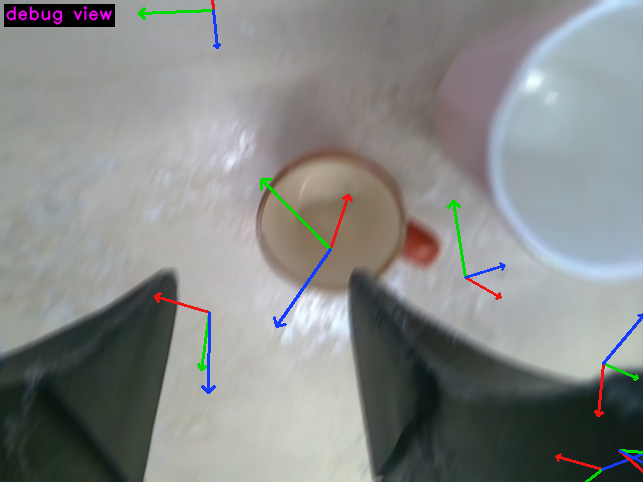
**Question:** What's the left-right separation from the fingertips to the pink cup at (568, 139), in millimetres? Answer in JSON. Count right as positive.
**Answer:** {"right_mm": 142}

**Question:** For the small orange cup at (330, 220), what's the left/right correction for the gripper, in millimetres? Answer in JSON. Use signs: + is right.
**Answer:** {"right_mm": 27}

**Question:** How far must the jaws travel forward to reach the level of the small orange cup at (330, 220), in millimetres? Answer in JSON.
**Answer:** {"value_mm": 50}

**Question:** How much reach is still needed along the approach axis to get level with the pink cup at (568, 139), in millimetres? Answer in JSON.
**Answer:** {"value_mm": 87}

